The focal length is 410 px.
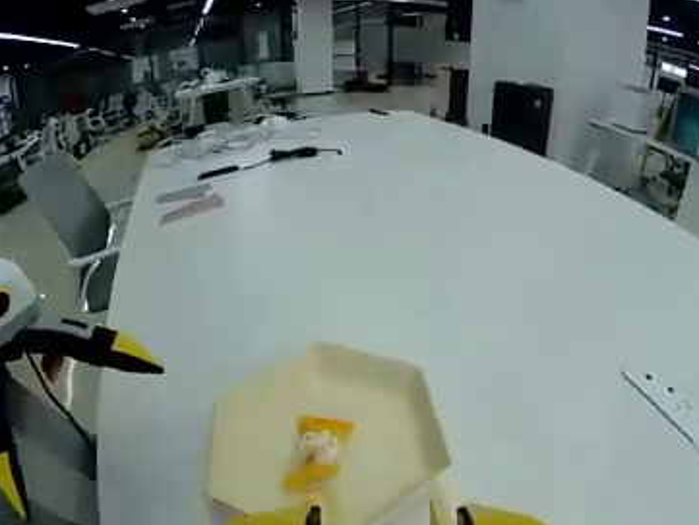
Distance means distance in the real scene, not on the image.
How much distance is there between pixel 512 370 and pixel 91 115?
715.9 centimetres

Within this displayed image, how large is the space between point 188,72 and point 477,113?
15.344 ft

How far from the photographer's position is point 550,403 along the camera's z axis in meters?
0.363

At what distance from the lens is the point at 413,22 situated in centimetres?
556.5

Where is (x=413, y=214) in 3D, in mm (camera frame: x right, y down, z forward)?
(120, -94, 772)

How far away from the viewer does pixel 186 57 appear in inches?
216.31

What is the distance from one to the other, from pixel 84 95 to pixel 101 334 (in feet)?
23.129

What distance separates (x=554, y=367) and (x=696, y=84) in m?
5.395

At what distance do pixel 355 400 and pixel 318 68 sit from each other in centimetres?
636.5

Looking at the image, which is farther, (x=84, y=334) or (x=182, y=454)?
(x=182, y=454)

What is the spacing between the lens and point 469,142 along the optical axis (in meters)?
1.309

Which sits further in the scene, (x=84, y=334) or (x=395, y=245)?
(x=395, y=245)

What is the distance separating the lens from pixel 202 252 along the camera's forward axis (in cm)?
68.3

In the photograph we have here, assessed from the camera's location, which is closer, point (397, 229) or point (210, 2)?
point (397, 229)

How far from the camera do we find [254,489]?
0.299 m

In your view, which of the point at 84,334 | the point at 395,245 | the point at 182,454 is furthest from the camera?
the point at 395,245

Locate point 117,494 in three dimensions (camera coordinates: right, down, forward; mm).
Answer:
(-228, 204, 293)

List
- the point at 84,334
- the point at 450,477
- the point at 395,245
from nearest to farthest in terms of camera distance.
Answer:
the point at 84,334 → the point at 450,477 → the point at 395,245

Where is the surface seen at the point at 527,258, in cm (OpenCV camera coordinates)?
(28.7, -1.3, 62.0)

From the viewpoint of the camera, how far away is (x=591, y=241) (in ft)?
2.212

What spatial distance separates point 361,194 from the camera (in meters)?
0.867

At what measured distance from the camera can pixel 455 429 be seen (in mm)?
349

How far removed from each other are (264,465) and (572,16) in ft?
9.898
